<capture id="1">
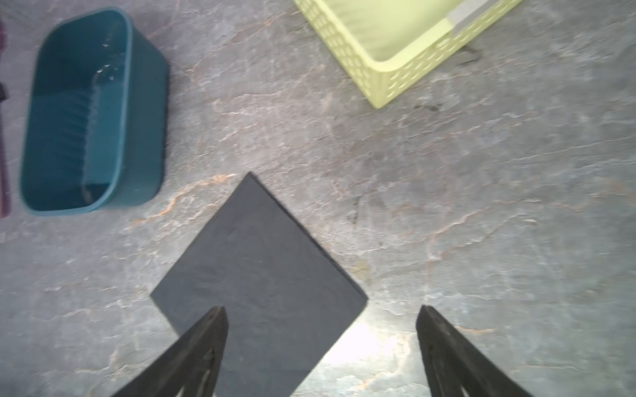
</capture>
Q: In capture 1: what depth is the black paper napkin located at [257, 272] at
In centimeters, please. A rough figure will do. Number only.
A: 27
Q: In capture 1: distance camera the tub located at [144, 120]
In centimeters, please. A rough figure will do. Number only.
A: 27
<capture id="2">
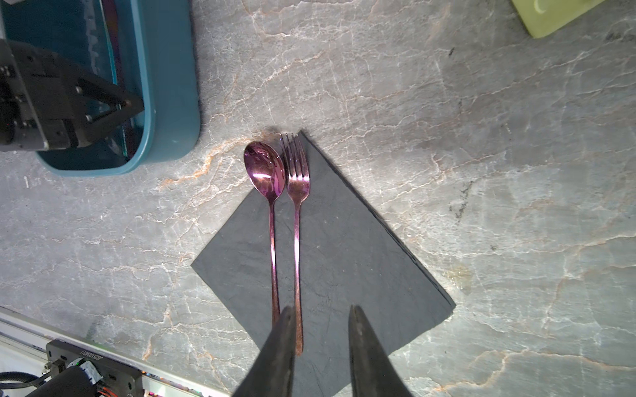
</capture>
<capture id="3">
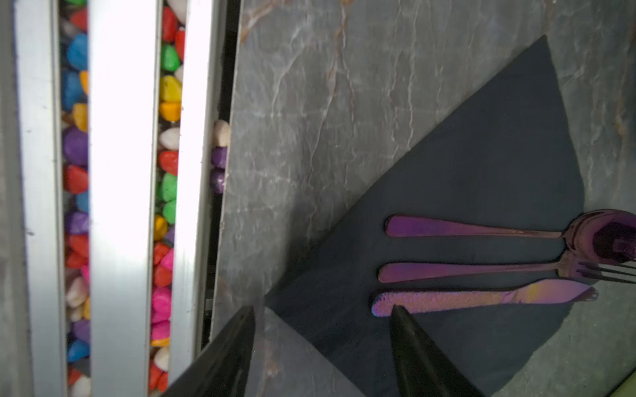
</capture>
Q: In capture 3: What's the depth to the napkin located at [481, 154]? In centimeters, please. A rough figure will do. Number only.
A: 13
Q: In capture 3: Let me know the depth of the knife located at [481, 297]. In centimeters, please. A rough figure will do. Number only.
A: 15
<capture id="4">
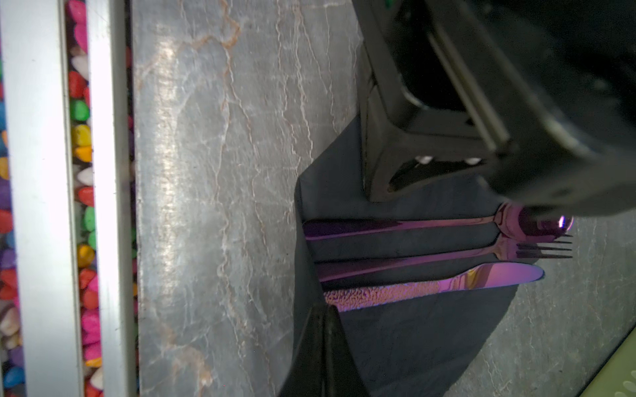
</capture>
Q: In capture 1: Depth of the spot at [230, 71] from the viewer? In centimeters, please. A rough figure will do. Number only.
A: 31
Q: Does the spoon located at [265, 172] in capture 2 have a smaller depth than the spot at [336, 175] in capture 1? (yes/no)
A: Yes
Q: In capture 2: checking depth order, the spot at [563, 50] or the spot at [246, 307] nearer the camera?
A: spot at [563, 50]
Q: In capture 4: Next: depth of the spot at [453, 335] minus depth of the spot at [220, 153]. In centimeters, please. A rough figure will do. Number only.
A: 6
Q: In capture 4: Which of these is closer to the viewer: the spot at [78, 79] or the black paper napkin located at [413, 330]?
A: spot at [78, 79]
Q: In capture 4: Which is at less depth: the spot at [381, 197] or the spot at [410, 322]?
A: spot at [381, 197]
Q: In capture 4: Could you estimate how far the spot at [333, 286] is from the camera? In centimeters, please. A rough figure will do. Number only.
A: 14
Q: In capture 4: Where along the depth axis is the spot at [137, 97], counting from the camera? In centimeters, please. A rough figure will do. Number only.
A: 11
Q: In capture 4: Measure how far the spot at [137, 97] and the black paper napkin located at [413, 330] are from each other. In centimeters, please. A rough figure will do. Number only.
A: 21
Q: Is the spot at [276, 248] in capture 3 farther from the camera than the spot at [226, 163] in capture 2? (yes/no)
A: No
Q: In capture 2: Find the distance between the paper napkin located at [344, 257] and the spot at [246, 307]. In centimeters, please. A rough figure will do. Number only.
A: 13
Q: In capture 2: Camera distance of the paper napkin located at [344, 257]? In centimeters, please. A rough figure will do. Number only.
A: 21
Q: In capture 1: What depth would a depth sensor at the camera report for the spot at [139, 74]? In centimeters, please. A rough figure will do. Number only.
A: 27
